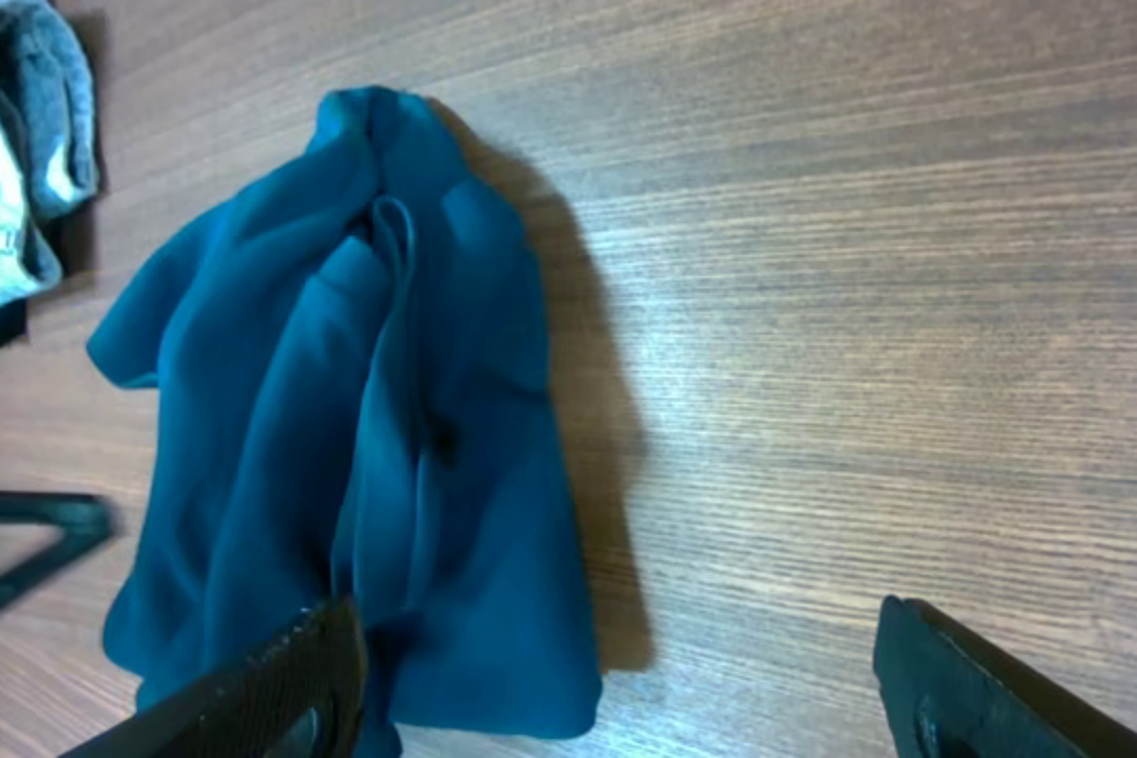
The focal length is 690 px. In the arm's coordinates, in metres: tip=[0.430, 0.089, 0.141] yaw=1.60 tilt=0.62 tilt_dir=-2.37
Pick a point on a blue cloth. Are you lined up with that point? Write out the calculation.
Blue cloth: pixel (434, 525)
Spot straight below the gripper: (833, 488)
Gap right in the picture ≈ -0.128 m
Gap up in the picture ≈ -0.015 m
Picture right, in the arm's axes = (cos(yaw), sin(yaw)) = (cos(1.60), sin(1.60)) = (-0.029, 1.000)
Picture up, in the arm's axes = (-sin(yaw), cos(yaw)) = (-1.000, -0.029)
Move = gap right × picture right + gap up × picture up = -0.128 × (-0.029, 1.000) + (-0.015) × (-1.000, -0.029) = (0.019, -0.128) m
Target = tip + move = (0.430, 0.089) + (0.019, -0.128) = (0.449, -0.039) m
Distance to move = √(0.019² + (-0.128)²) = 0.129 m
Lined up (within 0.02 m)? 0.129 ≥ 0.02, so no
